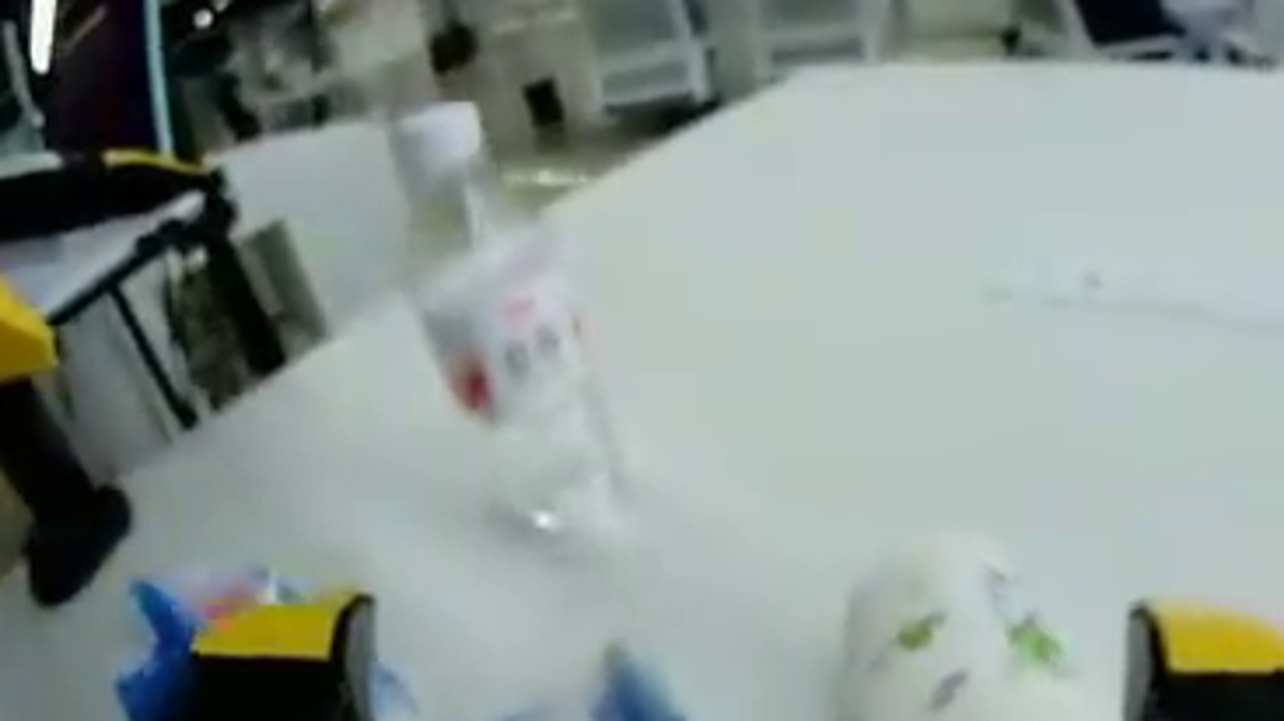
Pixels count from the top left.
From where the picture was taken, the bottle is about 25.1 cm away.
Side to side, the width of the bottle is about 5.6 cm.
